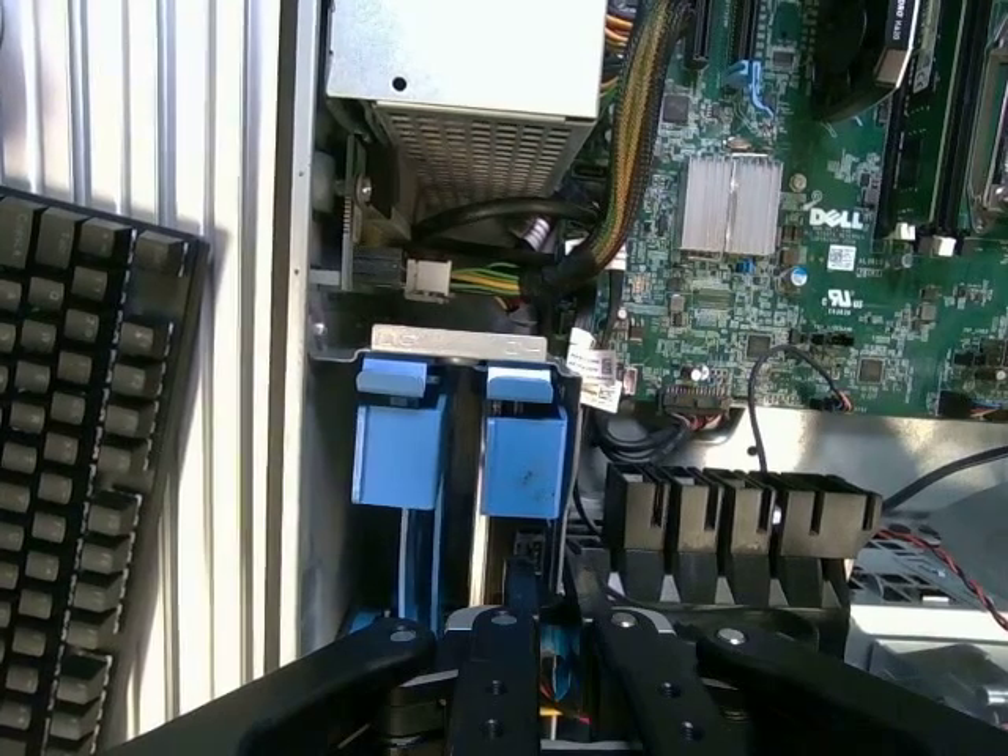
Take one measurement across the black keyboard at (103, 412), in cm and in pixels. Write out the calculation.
Real span: about 24.1 cm
Opposite edges: (103, 214), (103, 706)
Span in pixels = 706 - 214 = 492 px
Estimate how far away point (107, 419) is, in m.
0.28
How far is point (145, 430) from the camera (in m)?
0.29
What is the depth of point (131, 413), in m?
0.28
